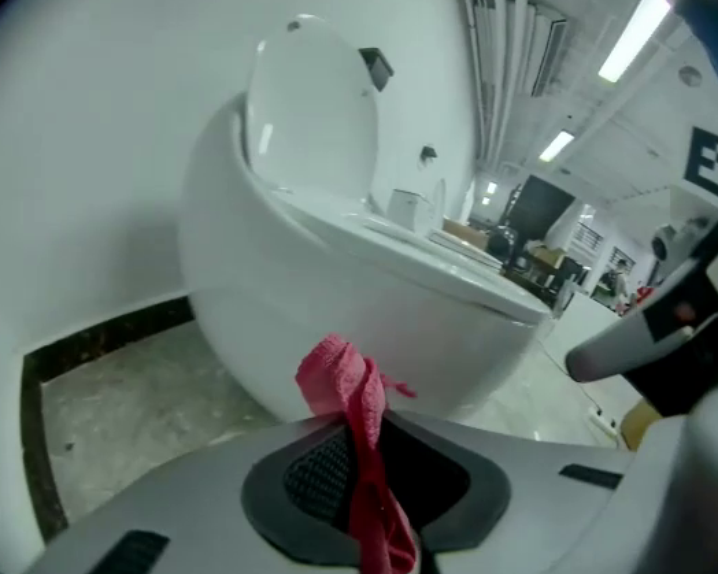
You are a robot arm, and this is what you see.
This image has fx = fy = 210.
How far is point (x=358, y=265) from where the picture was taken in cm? 17.1 centimeters
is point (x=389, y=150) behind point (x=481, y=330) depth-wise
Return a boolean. true
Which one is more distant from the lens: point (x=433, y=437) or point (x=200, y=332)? point (x=200, y=332)
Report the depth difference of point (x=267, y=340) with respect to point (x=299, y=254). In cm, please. 5.1 centimeters
